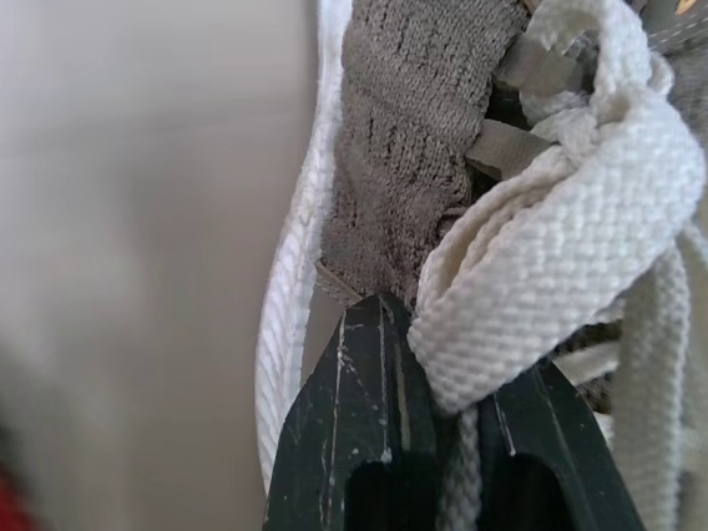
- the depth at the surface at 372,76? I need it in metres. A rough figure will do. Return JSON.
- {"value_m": 0.10}
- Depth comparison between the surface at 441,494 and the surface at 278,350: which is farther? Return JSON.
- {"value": "surface at 278,350"}
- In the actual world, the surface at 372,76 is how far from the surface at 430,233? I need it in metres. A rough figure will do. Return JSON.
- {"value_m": 0.03}
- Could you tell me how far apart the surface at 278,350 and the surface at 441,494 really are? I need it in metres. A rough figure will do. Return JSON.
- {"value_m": 0.07}
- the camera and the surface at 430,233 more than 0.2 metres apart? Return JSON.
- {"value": false}
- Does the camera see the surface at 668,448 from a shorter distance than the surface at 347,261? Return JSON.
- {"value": true}
